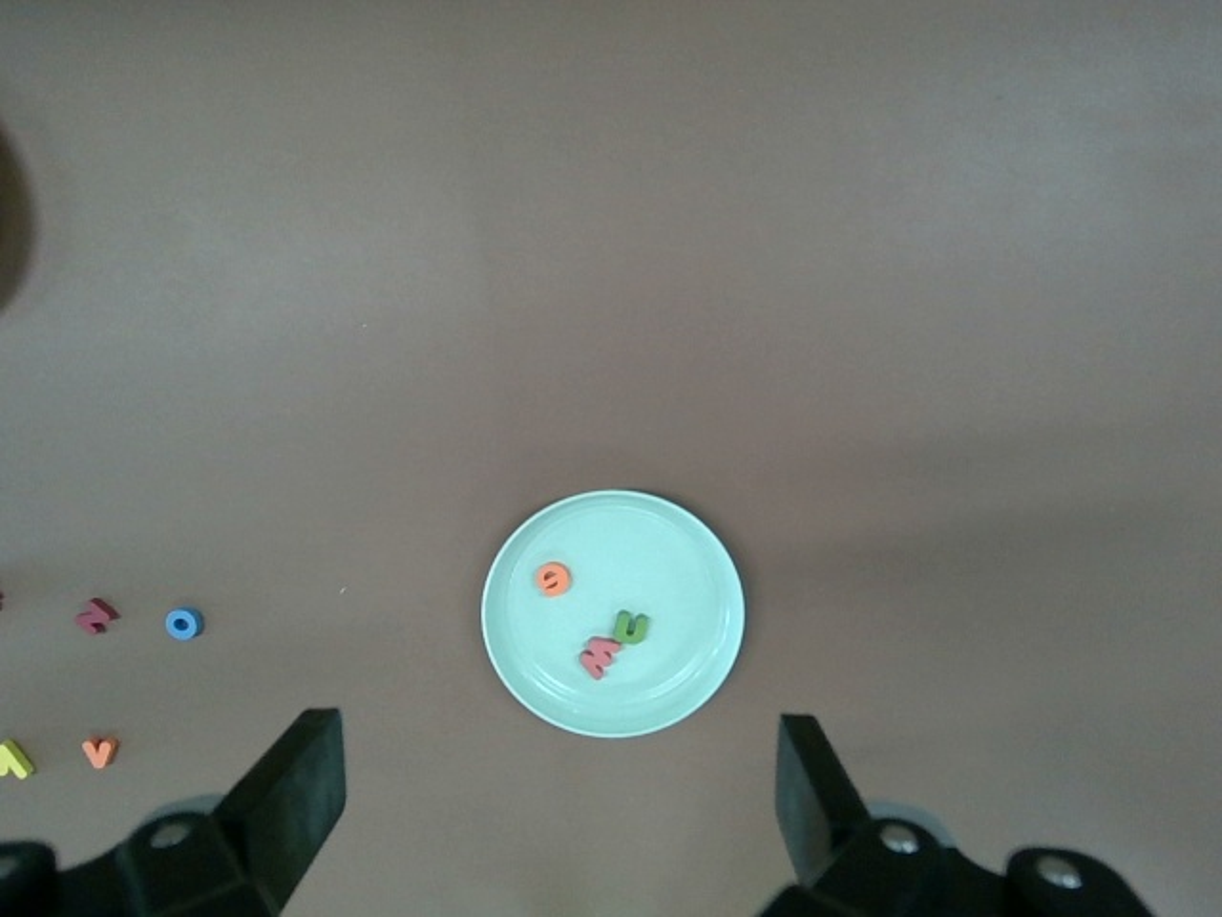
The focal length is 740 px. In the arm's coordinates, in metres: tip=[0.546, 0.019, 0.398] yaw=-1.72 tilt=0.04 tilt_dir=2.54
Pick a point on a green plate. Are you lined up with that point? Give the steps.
Green plate: pixel (526, 658)
Going straight down, the gripper lands at: (606, 457)
Gap right in the picture ~ -0.064 m
Gap up in the picture ~ -0.158 m
Picture right, in the arm's axes = (cos(yaw), sin(yaw)) = (cos(-1.72), sin(-1.72)) = (-0.149, -0.989)
Picture up, in the arm's axes = (-sin(yaw), cos(yaw)) = (0.989, -0.149)
Move = gap right * picture right + gap up * picture up = -0.064 * (-0.149, -0.989) + (-0.158) * (0.989, -0.149) = (-0.147, 0.087) m
Target = tip + move = (0.546, 0.019) + (-0.147, 0.087) = (0.399, 0.106) m
Length of the move = sqrt((-0.147)**2 + 0.087**2) = 0.171 m
Lined up (within 0.02 m)? 0.171 >= 0.02, so no
